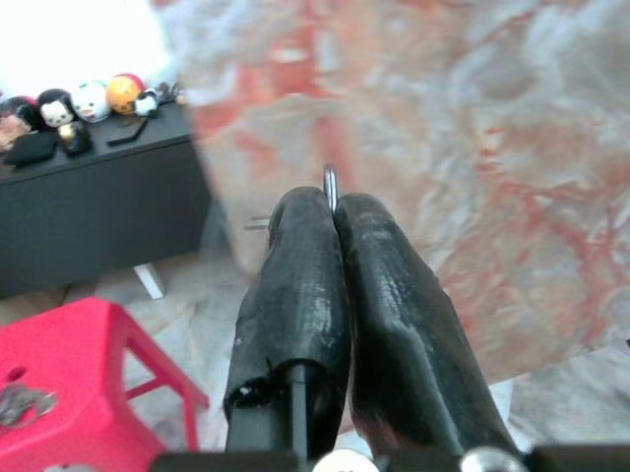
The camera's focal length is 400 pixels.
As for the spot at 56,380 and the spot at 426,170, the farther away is the spot at 56,380.
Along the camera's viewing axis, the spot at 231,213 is 41.2 cm out.
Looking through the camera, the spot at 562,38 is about 39.6 cm away.
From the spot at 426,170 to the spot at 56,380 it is 58.5 cm.
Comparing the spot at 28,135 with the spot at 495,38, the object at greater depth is the spot at 28,135.
